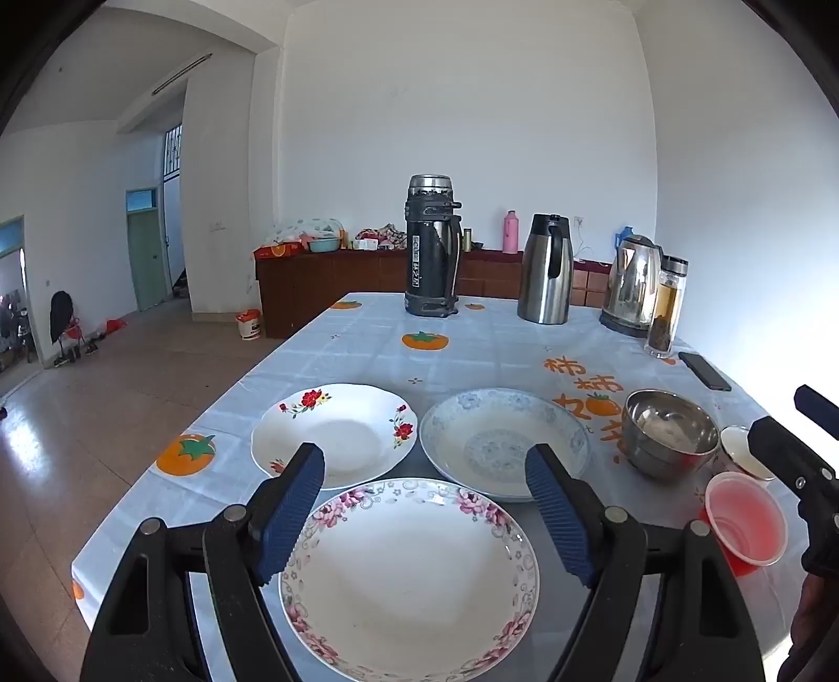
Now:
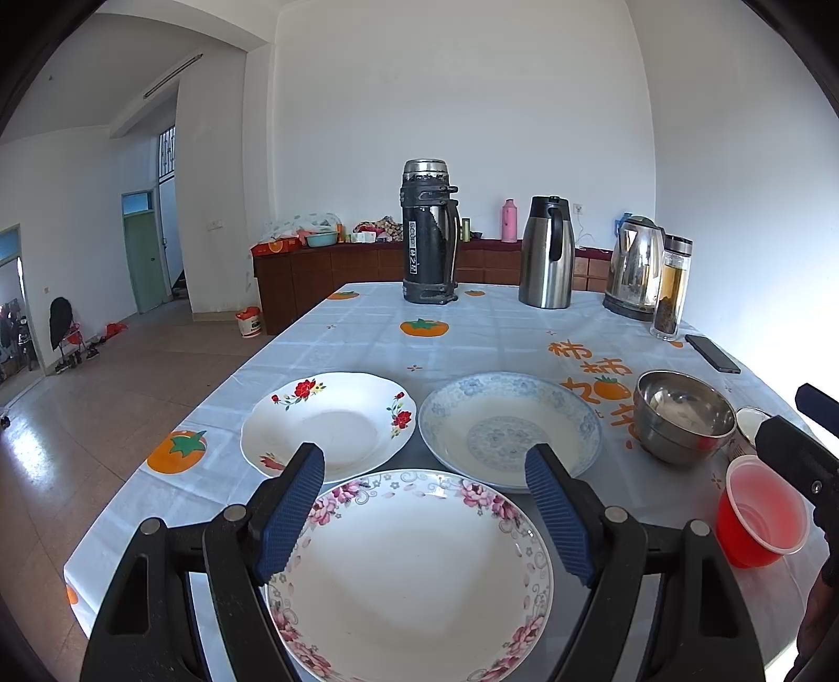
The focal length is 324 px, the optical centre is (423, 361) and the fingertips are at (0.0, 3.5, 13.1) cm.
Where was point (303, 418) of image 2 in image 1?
[310, 426]
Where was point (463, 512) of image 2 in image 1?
[460, 518]
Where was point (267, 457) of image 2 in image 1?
[276, 463]
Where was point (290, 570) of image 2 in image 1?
[300, 568]
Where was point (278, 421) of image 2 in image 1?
[286, 429]
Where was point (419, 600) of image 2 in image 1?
[418, 597]
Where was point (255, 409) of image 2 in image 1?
[264, 417]
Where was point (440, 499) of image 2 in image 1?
[438, 506]
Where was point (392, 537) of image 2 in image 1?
[394, 540]
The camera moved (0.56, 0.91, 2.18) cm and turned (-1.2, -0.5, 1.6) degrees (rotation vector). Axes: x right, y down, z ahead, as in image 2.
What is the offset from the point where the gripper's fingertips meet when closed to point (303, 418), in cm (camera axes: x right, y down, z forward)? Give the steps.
Match in image 1: (310, 426)
Lens distortion: small
With the camera's turn undone = (310, 426) rotated by (1.2, 0.5, -1.6) degrees = (315, 422)
Parallax in x = 315 - 303 = 12 px
Pixels from centre = 315 - 423 = -108 px
Depth = (focal length · move right - pixels from centre · move ahead) / parallax = (324 · 0.56 - (-108) · 2.18) / 12 = (181.44 - (-235.44)) / 12 = 416.88 / 12 = 34.7 cm
Right of the camera ≈ -13.6 cm
Down from the camera ≈ 6.5 cm
Offset = (right, down, depth) - fingertips = (-13.6, 6.5, 34.7) - (0.0, 3.5, 13.1) = (-13.6, 3.0, 21.6) cm
If I closed now, would that point be between the fingertips? no
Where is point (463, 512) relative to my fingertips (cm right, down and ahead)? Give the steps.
Match in image 1: (460, 518)
Lens distortion: small
With the camera's turn undone = (460, 518) rotated by (1.2, 0.5, -1.6) degrees = (467, 509)
Parallax in x = 467 - 463 = 4 px, too small to triangulate
Estimated depth ≈ 21.8 cm
Right of the camera ≈ 3.0 cm
Down from the camera ≈ 11.1 cm
Offset = (right, down, depth) - fingertips = (3.0, 11.1, 21.8) - (0.0, 3.5, 13.1) = (3.0, 7.6, 8.7) cm
If I closed now, would that point be between the fingertips? no
